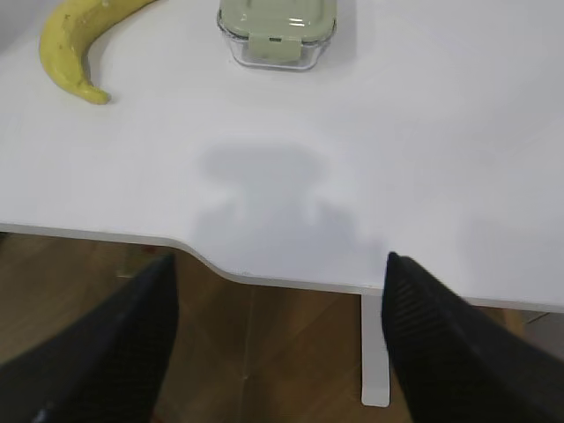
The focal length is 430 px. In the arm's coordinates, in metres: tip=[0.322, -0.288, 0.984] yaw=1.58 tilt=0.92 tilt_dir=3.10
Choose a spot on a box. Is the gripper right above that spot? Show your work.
Box: at (277, 31)
Going straight down, the gripper lands at: (241, 410)
Error right in the image: about 0.012 m
Error up in the image: about 0.261 m
Image right, in the arm's axes = (cos(yaw), sin(yaw)) = (cos(1.58), sin(1.58)) = (-0.009, 1.000)
Image up, in the arm's axes = (-sin(yaw), cos(yaw)) = (-1.000, -0.009)
Move = error right * image right + error up * image up = 0.012 * (-0.009, 1.000) + 0.261 * (-1.000, -0.009) = (-0.261, 0.010) m
Goal = tip + move = (0.322, -0.288) + (-0.261, 0.010) = (0.061, -0.278) m
Length of the move = sqrt((-0.261)^2 + 0.010^2) = 0.261 m
Lined up (within 0.02 m)? 0.261 >= 0.02, so no
